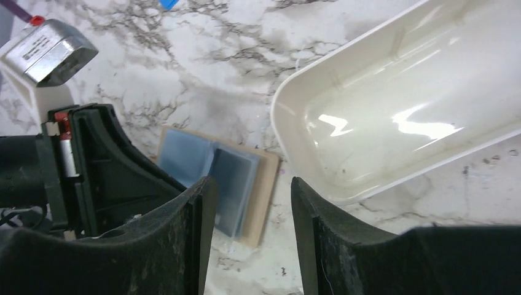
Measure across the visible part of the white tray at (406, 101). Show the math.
Real size ≈ 13.4 cm
Edges: (380, 25), (439, 165)
Size in pixels = sqrt((439 - 380)^2 + (165 - 25)^2) = 152 px
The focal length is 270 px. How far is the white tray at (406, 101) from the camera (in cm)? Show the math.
Depth = focal length * real size / size in pixels = 270 * 13.4 / 152 = 23.8 cm
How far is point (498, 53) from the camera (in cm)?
21.7
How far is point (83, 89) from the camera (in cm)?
39.8
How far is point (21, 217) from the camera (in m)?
0.383
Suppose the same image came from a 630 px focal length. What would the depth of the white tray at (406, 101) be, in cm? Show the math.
Depth = focal length * real size / size in pixels = 630 * 13.4 / 152 = 55.5 cm
